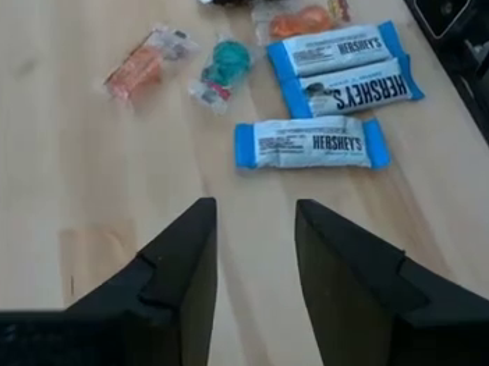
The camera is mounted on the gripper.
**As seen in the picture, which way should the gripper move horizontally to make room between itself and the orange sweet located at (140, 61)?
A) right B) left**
A) right

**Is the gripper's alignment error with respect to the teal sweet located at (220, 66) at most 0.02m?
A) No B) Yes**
B) Yes

